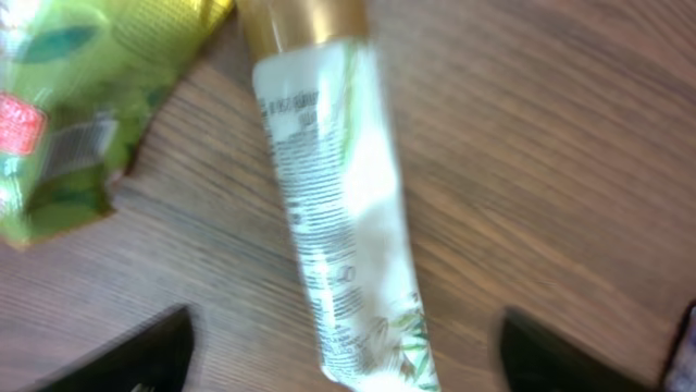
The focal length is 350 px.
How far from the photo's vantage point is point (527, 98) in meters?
0.18

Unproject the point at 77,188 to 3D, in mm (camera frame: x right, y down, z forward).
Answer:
(-97, -2, 127)

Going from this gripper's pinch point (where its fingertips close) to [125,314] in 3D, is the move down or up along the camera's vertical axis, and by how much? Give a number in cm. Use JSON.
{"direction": "down", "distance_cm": 2.8}

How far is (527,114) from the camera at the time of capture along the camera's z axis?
7.34 inches

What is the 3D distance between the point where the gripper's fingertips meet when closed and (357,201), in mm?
44

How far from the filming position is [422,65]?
17.1cm

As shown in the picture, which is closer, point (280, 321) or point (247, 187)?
point (247, 187)

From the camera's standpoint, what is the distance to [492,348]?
0.23 m

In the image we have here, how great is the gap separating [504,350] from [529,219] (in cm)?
13.9

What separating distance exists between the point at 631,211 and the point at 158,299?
0.918 feet

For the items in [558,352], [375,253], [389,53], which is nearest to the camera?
[558,352]

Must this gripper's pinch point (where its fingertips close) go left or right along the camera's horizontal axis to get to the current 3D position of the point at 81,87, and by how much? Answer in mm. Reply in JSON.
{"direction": "left", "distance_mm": 79}

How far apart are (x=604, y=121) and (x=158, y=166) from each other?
0.774 feet

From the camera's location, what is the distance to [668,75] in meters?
0.19

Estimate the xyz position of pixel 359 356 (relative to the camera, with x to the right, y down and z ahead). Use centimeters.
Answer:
(0.6, 6.5, 14.1)

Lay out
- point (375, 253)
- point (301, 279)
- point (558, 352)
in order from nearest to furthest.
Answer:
point (558, 352) < point (375, 253) < point (301, 279)

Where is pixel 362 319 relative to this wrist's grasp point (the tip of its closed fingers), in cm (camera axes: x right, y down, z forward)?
(0.7, 1.4, 4.3)

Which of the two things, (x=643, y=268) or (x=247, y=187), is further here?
(x=643, y=268)

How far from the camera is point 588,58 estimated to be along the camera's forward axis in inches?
7.20

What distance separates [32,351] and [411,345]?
19.6 cm

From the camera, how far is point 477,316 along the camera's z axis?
219 mm

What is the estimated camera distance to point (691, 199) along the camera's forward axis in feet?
0.72

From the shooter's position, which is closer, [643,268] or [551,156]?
[551,156]

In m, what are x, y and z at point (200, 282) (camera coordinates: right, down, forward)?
(-0.076, 0.047, 0.186)

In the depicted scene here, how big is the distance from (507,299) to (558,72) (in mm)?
135

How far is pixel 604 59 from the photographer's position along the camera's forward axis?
0.604 feet

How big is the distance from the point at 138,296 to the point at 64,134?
10.4 cm
